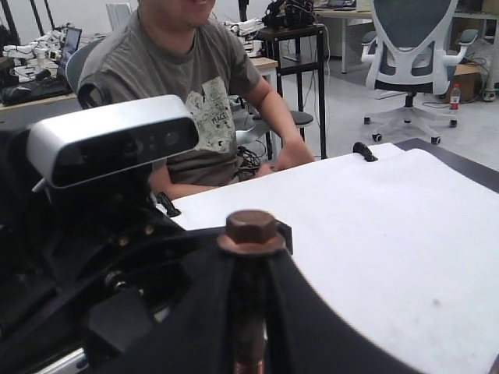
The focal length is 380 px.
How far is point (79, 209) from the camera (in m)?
0.200
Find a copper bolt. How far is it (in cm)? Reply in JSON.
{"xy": [250, 234], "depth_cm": 11.1}
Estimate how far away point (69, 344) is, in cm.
16.3
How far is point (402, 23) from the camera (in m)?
2.183
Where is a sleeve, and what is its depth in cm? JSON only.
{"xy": [245, 75], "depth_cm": 94.8}
